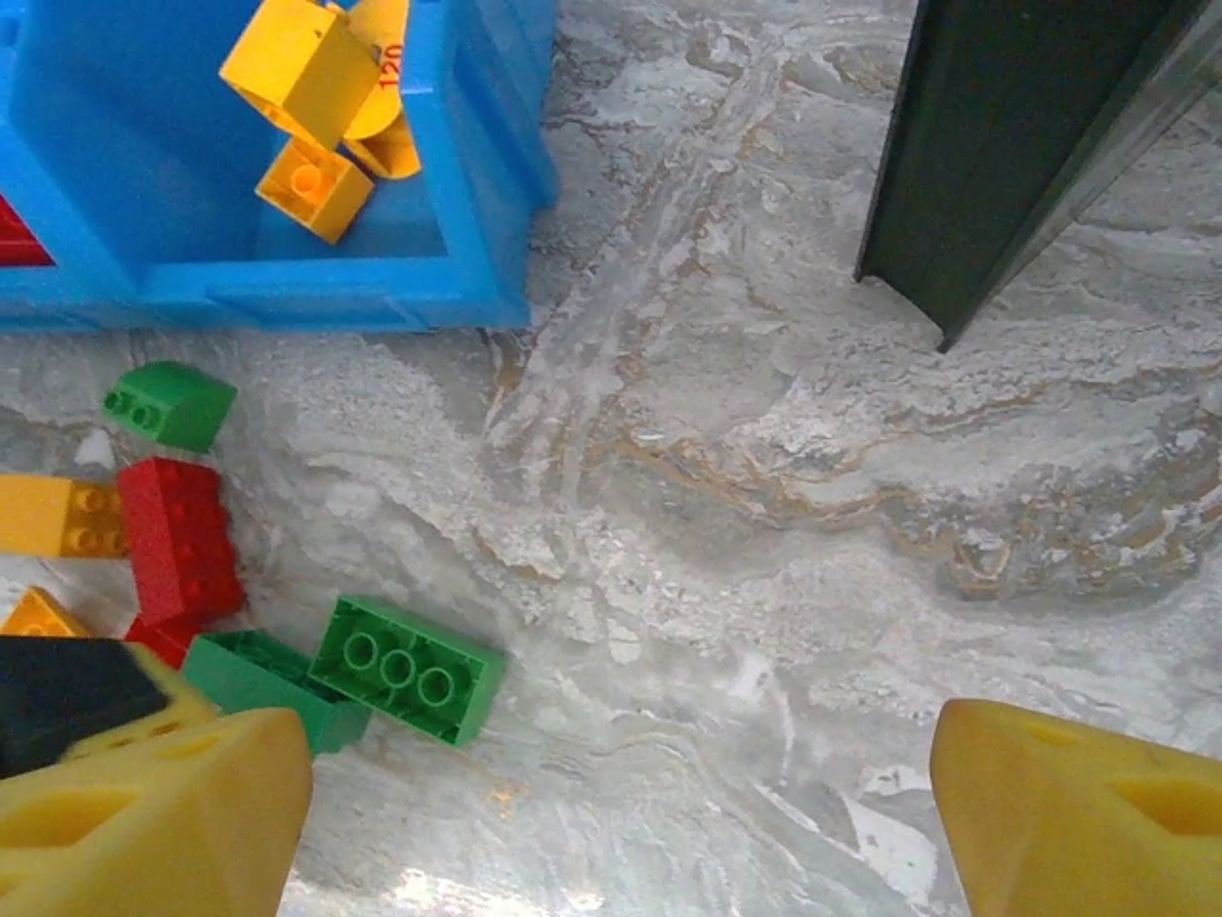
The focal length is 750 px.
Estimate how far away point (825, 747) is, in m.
0.25
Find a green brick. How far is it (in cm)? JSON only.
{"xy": [167, 402], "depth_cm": 29.6}
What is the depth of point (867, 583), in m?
0.26
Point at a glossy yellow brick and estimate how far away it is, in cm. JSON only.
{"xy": [52, 516], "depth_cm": 29.5}
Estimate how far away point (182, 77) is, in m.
0.29
